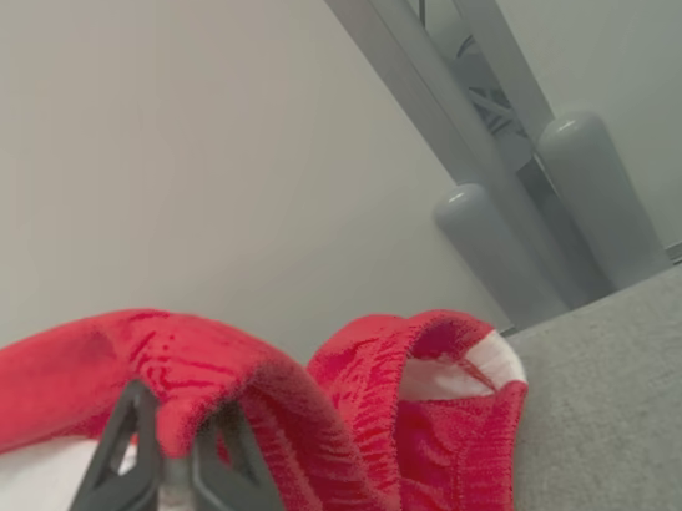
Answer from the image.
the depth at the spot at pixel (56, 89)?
The camera is 37.6 cm from the spot at pixel (56, 89).

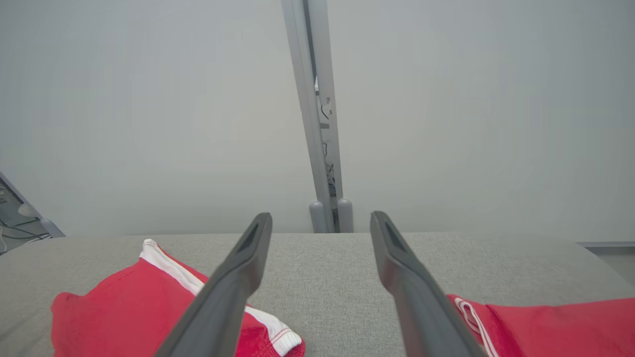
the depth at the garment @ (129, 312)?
The camera is 26.5 cm from the garment @ (129, 312).

